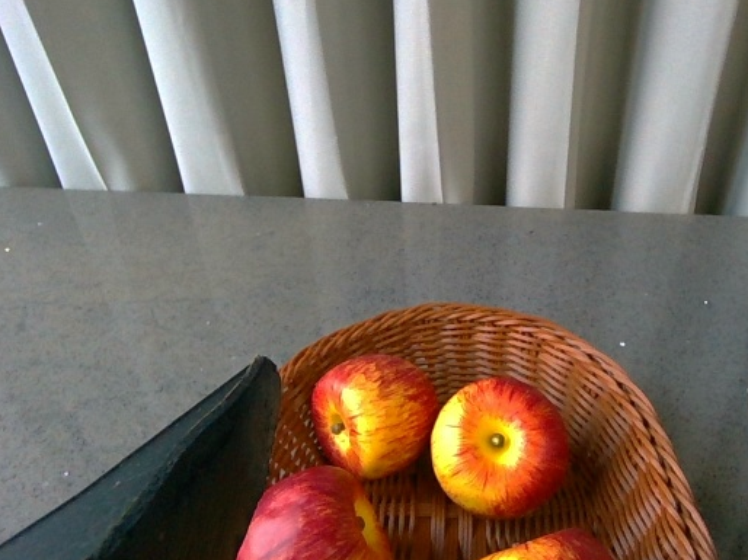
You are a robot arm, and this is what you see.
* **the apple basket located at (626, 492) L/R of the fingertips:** right
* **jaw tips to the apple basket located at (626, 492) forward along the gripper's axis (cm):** 12
